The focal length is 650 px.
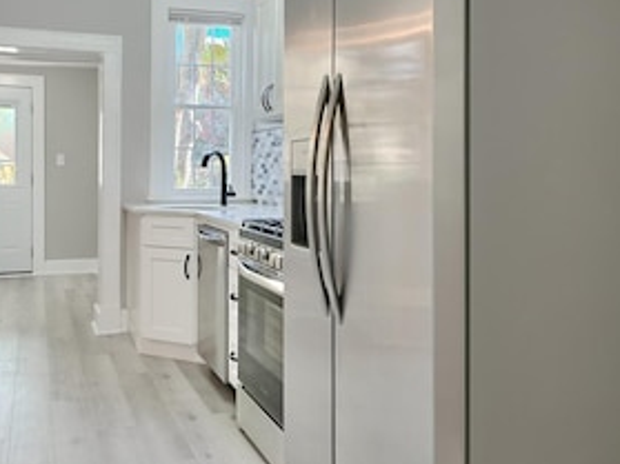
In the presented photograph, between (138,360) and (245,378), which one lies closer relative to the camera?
(245,378)

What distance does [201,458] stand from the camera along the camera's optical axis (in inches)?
111

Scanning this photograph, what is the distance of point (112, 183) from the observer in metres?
4.47

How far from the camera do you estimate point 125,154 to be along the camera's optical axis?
14.8ft

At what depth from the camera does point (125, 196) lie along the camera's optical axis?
4.54 metres

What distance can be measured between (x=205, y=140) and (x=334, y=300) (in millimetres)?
3088

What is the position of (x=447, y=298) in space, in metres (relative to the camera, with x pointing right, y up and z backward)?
(0.30, -0.14, -1.49)

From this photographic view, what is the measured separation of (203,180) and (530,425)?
357 centimetres

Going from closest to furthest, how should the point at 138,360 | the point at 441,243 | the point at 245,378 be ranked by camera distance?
the point at 441,243, the point at 245,378, the point at 138,360

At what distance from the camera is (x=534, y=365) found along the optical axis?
158cm

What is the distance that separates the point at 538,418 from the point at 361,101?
88 cm

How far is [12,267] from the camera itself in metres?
6.70

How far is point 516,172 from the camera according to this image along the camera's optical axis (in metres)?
1.50

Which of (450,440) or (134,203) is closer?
(450,440)

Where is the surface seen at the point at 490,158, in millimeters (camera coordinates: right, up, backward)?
(399, 171, -1475)

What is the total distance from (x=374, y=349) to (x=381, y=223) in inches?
13.2

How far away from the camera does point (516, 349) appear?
1556 mm

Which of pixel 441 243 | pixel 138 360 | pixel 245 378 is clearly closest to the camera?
pixel 441 243

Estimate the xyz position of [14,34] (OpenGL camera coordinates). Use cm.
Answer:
(-203, 135, -415)

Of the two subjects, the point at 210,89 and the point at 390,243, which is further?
the point at 210,89

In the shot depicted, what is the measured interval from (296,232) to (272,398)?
820 millimetres

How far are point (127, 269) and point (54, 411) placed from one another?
147 centimetres

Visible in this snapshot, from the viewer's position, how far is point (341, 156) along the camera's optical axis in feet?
6.02
